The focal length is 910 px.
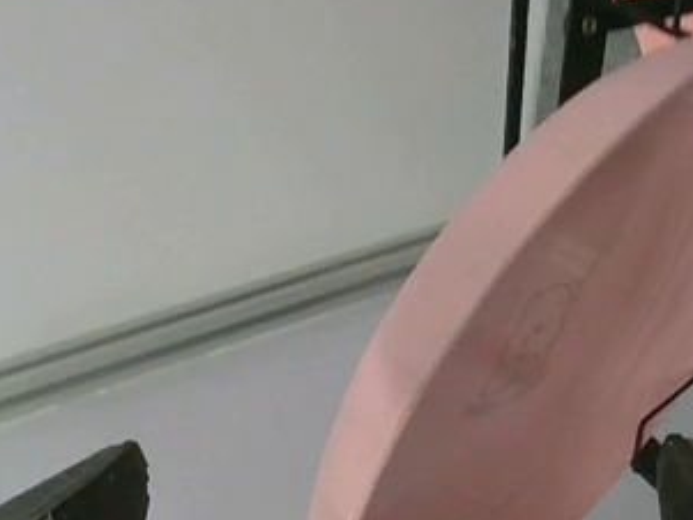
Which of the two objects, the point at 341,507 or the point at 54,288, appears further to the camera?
the point at 54,288

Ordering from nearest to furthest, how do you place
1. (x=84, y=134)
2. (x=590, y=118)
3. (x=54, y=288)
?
(x=590, y=118), (x=84, y=134), (x=54, y=288)

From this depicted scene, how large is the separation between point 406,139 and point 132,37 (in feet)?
0.751

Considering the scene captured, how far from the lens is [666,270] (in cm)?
27.8

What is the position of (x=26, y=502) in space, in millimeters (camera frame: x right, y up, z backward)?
(-39, -30, -112)

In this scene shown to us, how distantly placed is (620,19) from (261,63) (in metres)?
0.354

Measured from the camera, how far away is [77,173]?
0.597m

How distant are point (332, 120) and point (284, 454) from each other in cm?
24.5

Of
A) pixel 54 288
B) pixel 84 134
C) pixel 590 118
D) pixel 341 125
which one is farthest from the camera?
pixel 341 125

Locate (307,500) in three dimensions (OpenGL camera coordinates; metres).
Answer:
(-0.024, -0.150, -0.555)

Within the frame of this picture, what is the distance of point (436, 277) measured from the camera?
0.179 metres

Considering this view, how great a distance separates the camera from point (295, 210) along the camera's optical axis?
69.4 centimetres

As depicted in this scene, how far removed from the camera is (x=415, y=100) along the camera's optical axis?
2.288ft

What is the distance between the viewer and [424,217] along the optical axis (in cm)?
76.3

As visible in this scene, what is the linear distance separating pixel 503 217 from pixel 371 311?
53.8cm

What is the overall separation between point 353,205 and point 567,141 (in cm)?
54.3

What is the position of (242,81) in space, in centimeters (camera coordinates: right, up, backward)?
(-6.8, 11.8, -62.2)

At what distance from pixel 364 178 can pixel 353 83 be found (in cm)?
7.9

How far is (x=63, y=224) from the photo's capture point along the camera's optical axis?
1.994 ft

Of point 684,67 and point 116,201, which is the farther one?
point 116,201

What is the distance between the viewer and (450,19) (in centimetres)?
67.7

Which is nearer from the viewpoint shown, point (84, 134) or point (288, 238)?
point (84, 134)

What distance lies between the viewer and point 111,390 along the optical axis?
2.105ft
